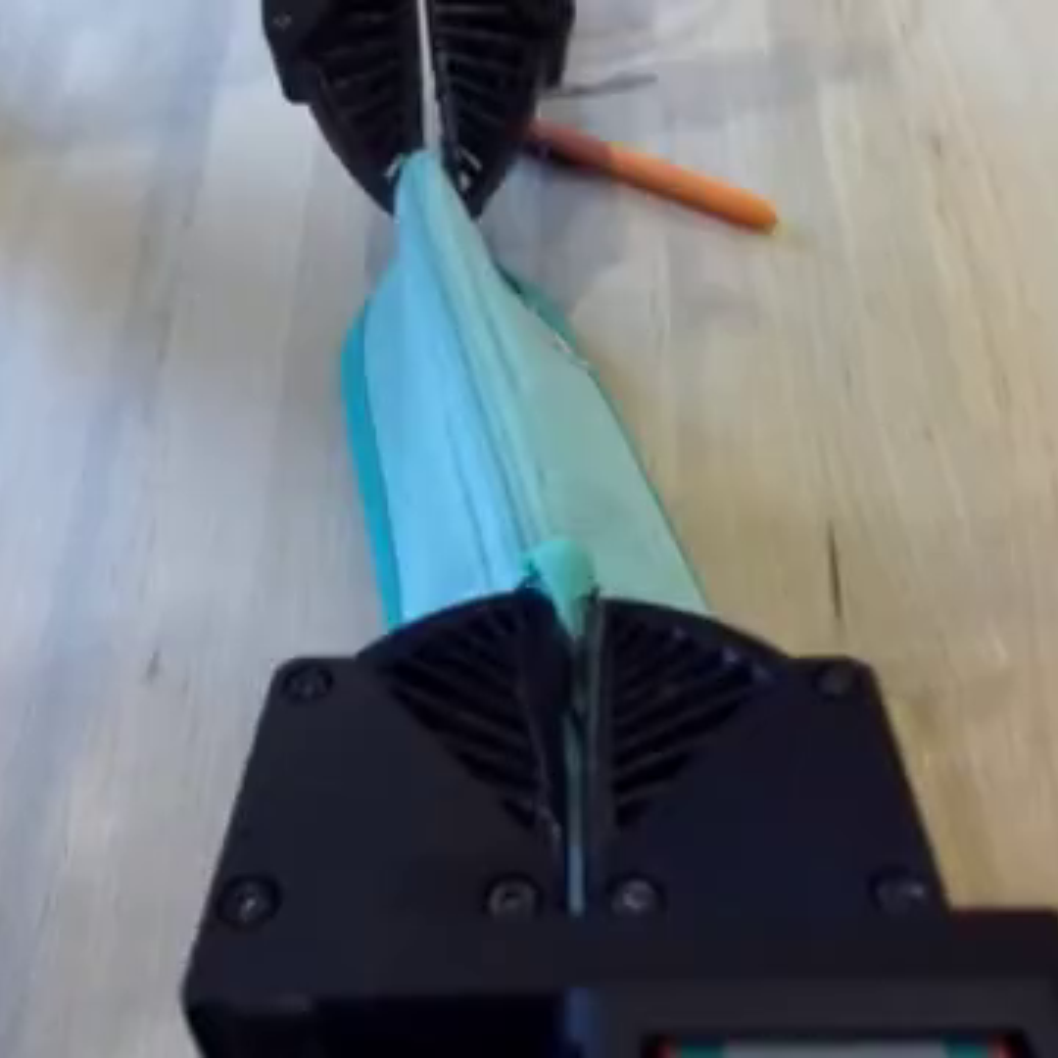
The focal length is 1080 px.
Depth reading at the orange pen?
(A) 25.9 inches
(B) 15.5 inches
(B)

